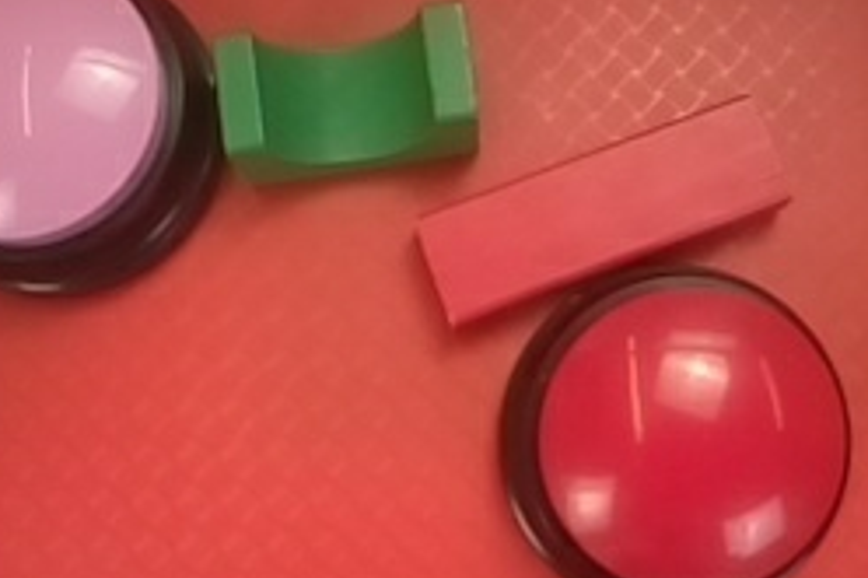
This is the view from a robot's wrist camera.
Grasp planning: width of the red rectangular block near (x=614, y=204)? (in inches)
1.2 in.
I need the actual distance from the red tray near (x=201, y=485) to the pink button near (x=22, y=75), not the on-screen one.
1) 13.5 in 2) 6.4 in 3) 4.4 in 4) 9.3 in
3
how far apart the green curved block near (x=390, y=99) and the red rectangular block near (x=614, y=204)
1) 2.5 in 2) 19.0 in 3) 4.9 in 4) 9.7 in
1
